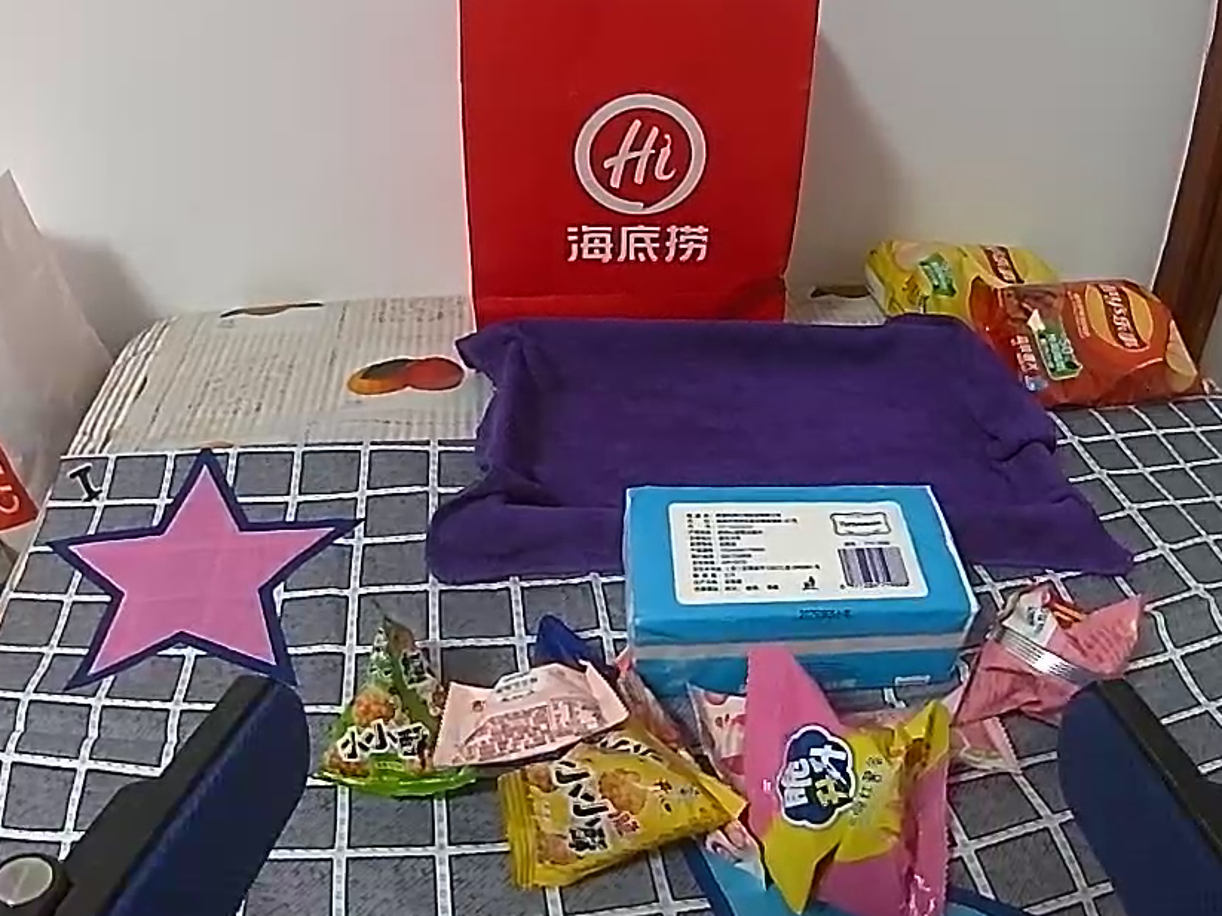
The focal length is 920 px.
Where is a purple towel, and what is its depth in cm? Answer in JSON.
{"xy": [596, 409], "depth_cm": 59.6}
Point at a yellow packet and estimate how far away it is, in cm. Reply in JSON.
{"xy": [579, 811], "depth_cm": 30.1}
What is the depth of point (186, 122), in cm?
60.0
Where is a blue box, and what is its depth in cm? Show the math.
Position in the image: (844, 576)
Edge pixels: (627, 591), (970, 588)
Size in the image = √((970 - 627)² + (591 - 588)²) = 343 px
Actual size ≈ 15.7 cm
Depth = focal length · actual size / size in the image = 920 · 15.7 / 343 = 42.1 cm
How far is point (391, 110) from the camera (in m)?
0.636
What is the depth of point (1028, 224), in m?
0.807
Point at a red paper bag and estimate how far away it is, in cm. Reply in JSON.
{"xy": [628, 94], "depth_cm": 54.5}
